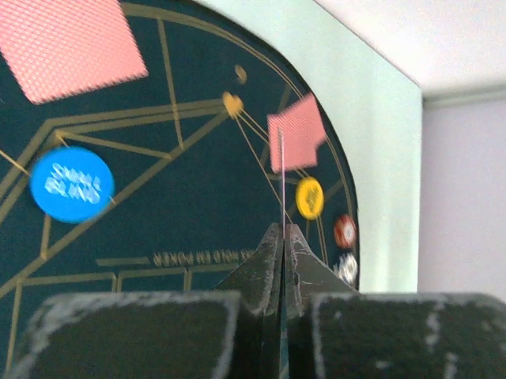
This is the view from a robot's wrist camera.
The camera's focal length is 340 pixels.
viewer distance to the blue chip at pixel (71,175) (m) = 0.230
width (the blue chip at pixel (71,175)) (m) = 0.051
distance from camera to the striped red-white chip at pixel (344,227) (m) = 0.495
